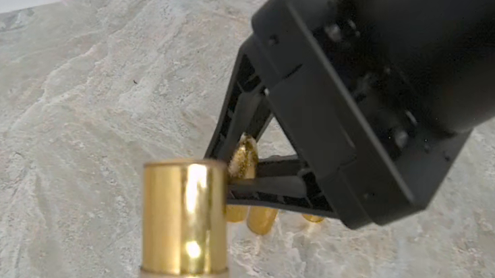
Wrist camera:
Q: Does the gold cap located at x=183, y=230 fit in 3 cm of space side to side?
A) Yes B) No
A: A)
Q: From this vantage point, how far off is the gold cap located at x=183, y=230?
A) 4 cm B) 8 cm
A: B)
